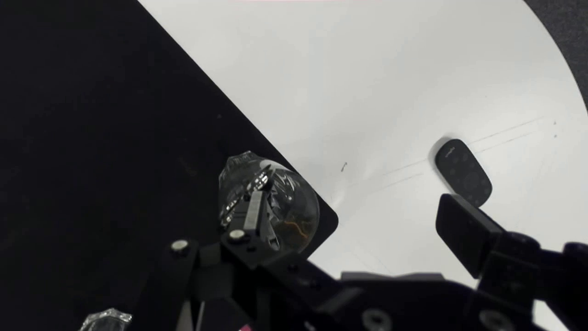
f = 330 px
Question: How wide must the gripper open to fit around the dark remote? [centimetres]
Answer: About 6cm.

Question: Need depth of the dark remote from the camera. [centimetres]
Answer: About 47cm.

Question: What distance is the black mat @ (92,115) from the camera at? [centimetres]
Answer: About 32cm.

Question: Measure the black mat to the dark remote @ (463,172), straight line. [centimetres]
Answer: About 46cm.

